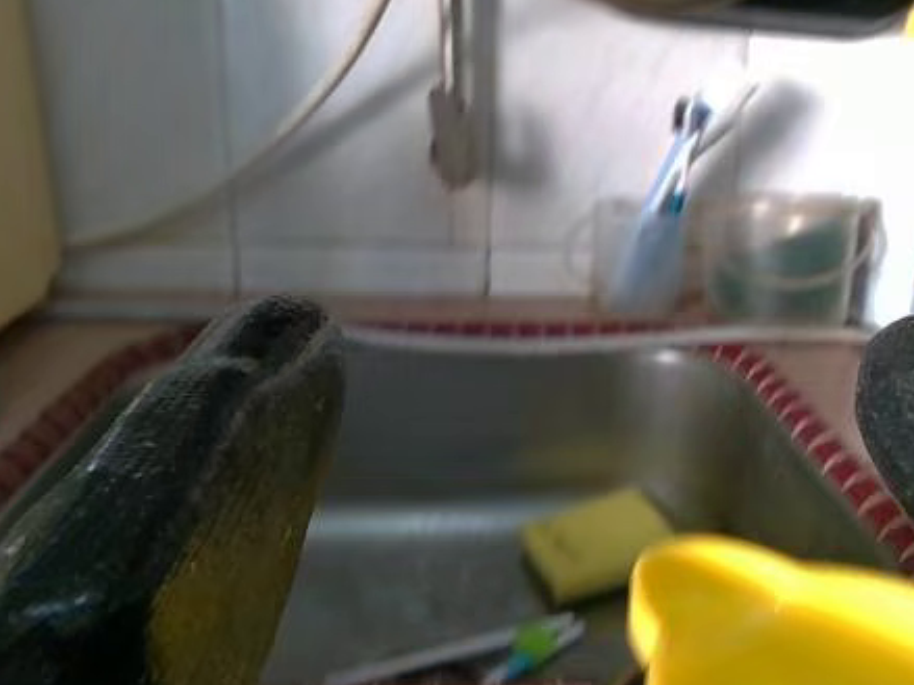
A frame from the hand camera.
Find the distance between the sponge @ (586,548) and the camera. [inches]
22 in
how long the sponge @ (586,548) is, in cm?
10 cm
